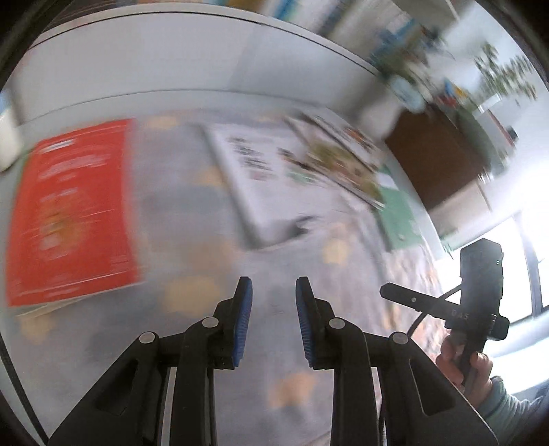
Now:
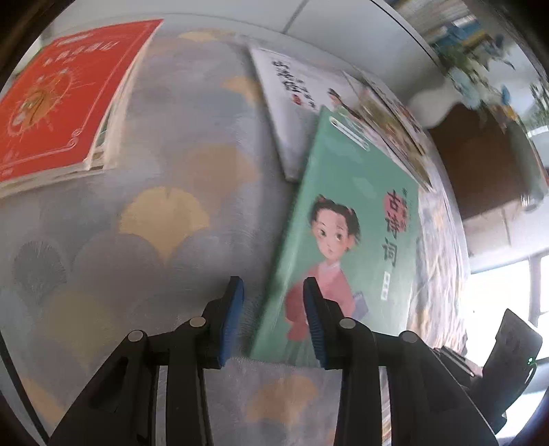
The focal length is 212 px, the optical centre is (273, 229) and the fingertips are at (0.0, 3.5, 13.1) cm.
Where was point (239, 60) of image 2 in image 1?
[201, 147]
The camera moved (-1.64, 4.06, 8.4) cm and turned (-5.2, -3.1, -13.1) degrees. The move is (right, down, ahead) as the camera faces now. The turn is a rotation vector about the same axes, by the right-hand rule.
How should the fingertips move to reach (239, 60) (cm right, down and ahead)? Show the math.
In image 1: (201, 147)
Lens distortion: too large to triangulate
Depth by eye ≈ 19.8 cm
Right of the camera ≈ -4.2 cm
Down from the camera ≈ -20.9 cm
From the fingertips = (right, down, depth) - fingertips = (-4.2, -20.9, 19.8) - (0.0, 3.5, 13.1) = (-4.2, -24.4, 6.7) cm
Between the fingers? no
